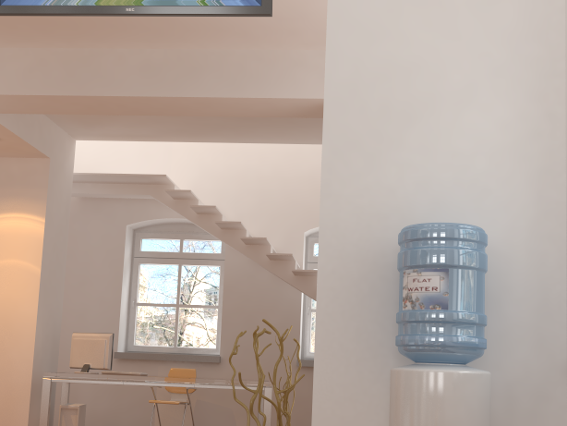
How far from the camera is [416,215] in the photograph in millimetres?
3774

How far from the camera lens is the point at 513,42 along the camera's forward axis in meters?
3.89

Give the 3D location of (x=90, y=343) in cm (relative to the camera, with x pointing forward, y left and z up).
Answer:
(841, 199, -135)

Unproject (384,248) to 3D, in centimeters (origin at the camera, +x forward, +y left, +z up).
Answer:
(376, -47, -16)

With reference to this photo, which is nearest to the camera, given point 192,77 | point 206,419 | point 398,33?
point 398,33

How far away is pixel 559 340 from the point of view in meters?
3.61

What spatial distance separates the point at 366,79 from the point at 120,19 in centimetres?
288

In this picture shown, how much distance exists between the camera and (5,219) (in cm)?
870

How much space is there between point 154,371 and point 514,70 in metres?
7.34

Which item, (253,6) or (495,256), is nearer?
(495,256)

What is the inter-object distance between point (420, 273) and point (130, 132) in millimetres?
6323

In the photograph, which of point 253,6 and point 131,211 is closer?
point 253,6

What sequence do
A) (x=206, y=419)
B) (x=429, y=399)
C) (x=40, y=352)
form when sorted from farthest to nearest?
1. (x=206, y=419)
2. (x=40, y=352)
3. (x=429, y=399)

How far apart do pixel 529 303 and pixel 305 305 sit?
693cm

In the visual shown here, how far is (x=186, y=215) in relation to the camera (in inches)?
386

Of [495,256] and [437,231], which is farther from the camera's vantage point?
[495,256]

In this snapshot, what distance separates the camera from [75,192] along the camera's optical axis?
393 inches

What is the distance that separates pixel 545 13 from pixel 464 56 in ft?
1.42

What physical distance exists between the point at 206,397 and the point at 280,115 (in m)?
4.45

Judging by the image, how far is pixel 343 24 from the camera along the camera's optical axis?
3.99 m

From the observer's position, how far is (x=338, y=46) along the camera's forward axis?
3.97 meters

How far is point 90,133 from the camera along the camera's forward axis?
923cm

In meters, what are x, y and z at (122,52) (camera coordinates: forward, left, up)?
(6.73, 1.31, 1.30)
